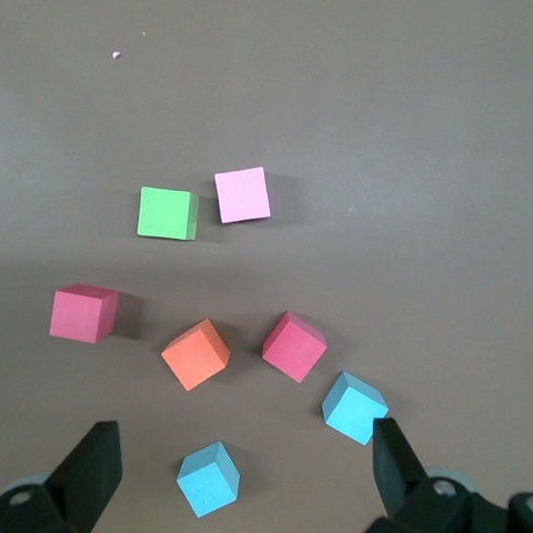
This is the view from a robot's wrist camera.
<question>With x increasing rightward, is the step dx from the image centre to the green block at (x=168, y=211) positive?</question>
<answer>No</answer>
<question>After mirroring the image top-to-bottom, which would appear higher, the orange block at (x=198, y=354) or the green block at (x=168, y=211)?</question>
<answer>The orange block</answer>
